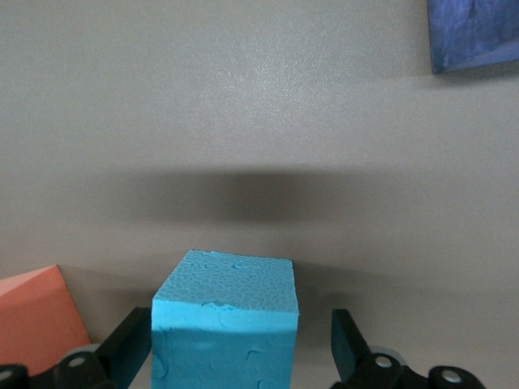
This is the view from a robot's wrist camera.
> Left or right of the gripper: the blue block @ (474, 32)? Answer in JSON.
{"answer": "right"}
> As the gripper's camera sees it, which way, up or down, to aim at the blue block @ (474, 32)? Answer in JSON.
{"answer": "up"}
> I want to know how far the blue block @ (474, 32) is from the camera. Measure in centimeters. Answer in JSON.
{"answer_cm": 12.6}
